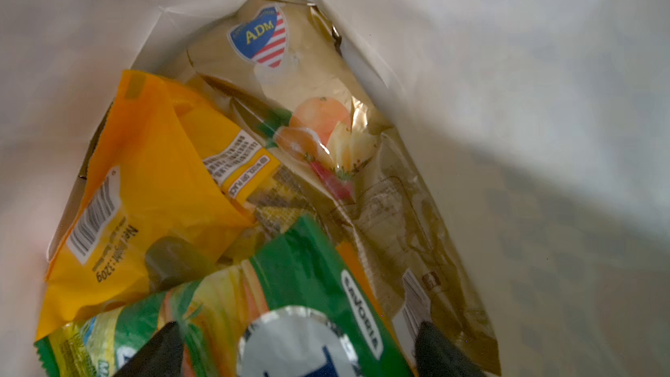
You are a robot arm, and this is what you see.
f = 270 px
In the gripper's camera frame: up or down to point at the orange-yellow packet at (147,189)? -> up
Find: distance between gripper tips and the tan packet at (311,68). Give it in m. -> 0.117
What's the move from fingertips to the green packet at (290,278), per gripper axis (m)? Count left and up and forward as positive. -> [0.000, 0.033, -0.008]
Project the fingertip-to-orange-yellow packet at (147,189) vector onto the approach axis: how long is it (m)? -> 0.032
In order to align with the orange-yellow packet at (147,189), should the arm translate left or right? -> left
